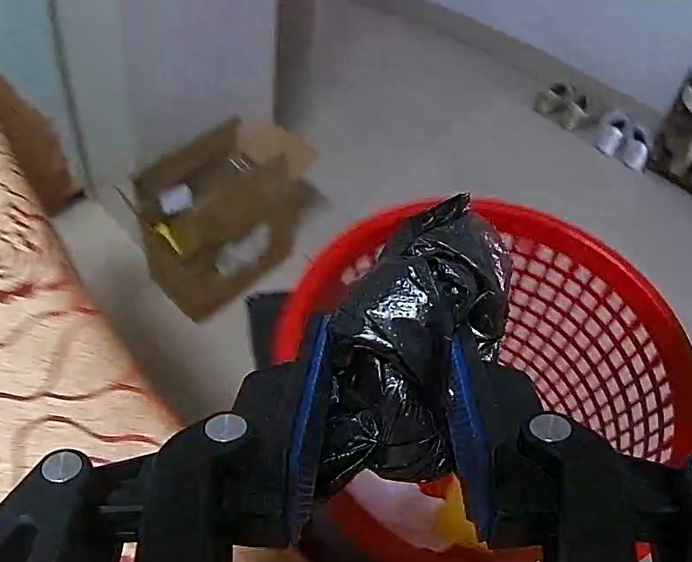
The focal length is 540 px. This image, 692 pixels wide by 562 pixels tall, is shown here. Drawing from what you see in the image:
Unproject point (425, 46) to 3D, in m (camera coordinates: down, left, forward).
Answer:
(-0.830, -0.280, 1.775)

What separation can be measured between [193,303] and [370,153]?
650mm

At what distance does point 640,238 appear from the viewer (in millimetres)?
1249

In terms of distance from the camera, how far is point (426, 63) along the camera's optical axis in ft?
5.557

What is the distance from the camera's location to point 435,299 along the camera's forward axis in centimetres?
11.3

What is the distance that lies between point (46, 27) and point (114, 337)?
88.2 centimetres

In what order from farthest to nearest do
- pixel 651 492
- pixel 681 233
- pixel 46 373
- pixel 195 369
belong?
1. pixel 681 233
2. pixel 195 369
3. pixel 46 373
4. pixel 651 492

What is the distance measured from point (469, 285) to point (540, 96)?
1665 mm

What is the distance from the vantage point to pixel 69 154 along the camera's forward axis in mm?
1034

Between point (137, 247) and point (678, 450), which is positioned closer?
point (678, 450)

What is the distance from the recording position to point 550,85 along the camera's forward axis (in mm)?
1568

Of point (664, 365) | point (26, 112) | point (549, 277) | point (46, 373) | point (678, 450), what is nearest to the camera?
point (46, 373)

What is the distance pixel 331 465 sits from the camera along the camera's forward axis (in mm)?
111

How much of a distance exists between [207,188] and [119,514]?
933 millimetres

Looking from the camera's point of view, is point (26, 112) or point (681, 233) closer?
point (26, 112)

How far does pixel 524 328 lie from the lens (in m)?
0.327

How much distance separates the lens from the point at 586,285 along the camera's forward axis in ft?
0.938

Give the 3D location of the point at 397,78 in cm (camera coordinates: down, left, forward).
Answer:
(-63.6, -16.0, 161.3)

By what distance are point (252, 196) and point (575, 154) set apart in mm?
1016

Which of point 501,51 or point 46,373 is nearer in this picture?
point 46,373

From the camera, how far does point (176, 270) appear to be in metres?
0.912

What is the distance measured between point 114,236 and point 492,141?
103.0 cm

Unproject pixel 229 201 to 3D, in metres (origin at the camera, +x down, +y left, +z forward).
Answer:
(-0.132, 0.199, 0.893)
